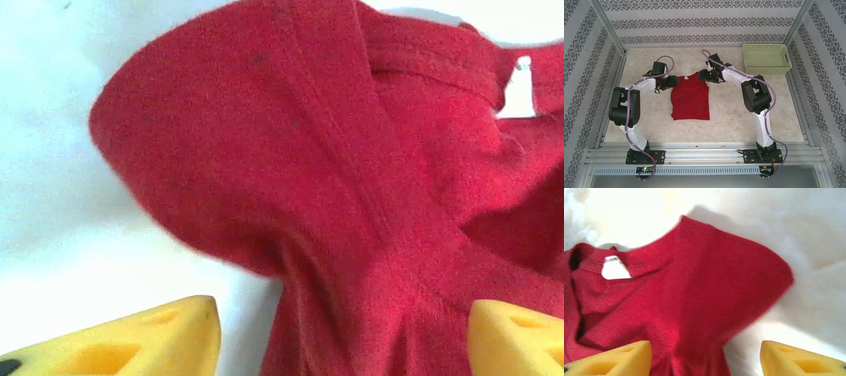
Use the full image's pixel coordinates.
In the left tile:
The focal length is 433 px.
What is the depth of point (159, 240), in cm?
12.0
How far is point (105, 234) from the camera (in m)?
0.12
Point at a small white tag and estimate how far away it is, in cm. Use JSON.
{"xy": [518, 93], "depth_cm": 16.8}
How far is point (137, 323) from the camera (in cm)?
7.7
